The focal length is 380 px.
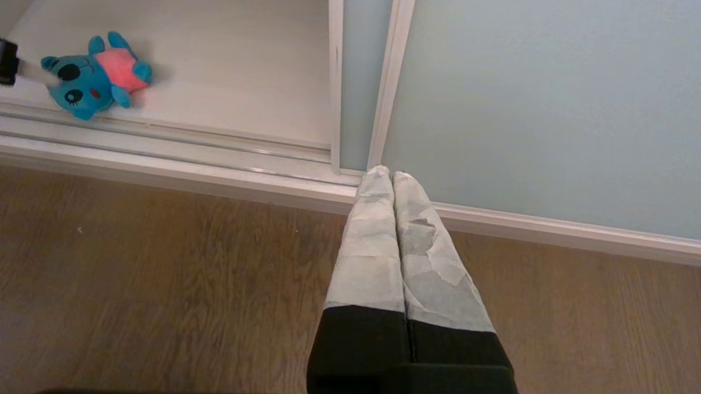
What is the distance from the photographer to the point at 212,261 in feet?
2.252

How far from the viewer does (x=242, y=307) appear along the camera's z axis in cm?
65.6

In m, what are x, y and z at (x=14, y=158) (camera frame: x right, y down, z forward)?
(-0.639, -0.072, 0.725)

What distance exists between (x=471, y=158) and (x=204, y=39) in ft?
2.012

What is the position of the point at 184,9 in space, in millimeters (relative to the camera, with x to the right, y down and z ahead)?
(-361, -409, 832)

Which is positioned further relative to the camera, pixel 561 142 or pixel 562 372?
pixel 562 372

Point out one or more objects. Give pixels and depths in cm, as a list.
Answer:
- teal-blue toy (95, 76): 66.3 cm
- sliding wardrobe door (553, 99): 40.4 cm
- wooden floor (151, 272): 67.3 cm
- floor rail (151, 147): 70.2 cm

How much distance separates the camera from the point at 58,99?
652 mm

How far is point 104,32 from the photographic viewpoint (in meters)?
0.795

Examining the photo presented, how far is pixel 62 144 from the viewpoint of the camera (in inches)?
27.57

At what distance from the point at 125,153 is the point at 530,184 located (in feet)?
2.282

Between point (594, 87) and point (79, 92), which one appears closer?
point (594, 87)

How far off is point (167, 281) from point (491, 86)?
60.2cm

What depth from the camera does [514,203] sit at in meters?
0.615

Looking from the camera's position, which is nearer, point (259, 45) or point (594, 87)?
point (594, 87)

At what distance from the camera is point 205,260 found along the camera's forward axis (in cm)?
68.7

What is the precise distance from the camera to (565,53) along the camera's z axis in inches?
13.83

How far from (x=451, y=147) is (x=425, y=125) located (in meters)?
0.057
